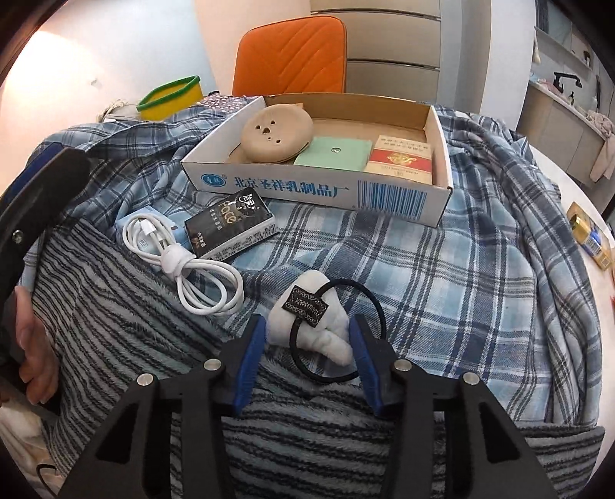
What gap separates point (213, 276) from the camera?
0.479ft

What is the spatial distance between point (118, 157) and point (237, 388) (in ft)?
1.055

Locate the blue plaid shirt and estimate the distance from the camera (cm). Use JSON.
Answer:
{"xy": [461, 276], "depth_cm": 14.2}

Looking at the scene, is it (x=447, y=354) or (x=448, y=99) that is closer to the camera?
(x=447, y=354)

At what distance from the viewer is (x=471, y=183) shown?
0.188 metres

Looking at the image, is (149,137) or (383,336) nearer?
(383,336)

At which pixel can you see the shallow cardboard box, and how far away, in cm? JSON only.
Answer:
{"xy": [323, 192], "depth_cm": 17.7}

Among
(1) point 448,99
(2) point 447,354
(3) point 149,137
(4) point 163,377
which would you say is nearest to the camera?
(4) point 163,377

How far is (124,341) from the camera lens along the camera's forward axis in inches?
3.80

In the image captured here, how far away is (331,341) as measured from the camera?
4.38 inches

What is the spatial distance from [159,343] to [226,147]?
24.0 cm

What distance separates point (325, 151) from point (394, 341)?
19.5 cm

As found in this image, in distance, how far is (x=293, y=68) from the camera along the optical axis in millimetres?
414

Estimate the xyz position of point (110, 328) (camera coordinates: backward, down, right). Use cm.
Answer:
(-10.0, 4.2, -11.9)

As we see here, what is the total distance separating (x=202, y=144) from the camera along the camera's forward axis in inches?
8.69

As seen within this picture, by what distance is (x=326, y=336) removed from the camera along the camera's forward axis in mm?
112

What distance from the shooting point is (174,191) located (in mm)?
237

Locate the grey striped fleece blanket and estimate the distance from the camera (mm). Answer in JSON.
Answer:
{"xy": [115, 326], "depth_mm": 101}

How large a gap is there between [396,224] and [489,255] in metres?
0.083

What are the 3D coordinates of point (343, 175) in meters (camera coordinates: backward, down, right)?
(-0.156, -0.058, 0.025)
